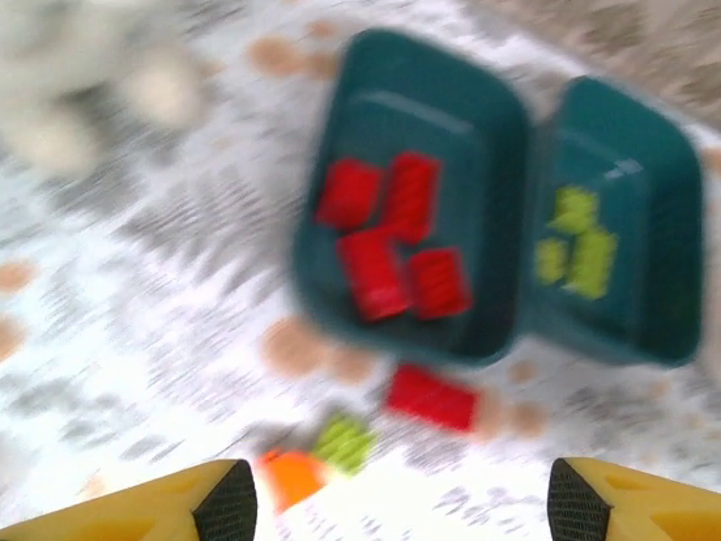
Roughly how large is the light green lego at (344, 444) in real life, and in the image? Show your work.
True size ≈ 3.2 cm
Edges: (334, 465), (357, 420)
Size in the image = √((357 - 334)² + (465 - 420)²) = 51 px
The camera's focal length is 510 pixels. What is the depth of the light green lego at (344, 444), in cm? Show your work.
Distance from the camera = focal length · true size / size in the image = 510 · 3.2 / 51 = 32.0 cm
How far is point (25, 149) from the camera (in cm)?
30.1
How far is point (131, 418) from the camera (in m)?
0.30
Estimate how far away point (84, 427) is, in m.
0.29
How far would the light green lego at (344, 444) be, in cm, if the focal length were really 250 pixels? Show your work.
Distance from the camera = focal length · true size / size in the image = 250 · 3.2 / 51 = 15.7 cm
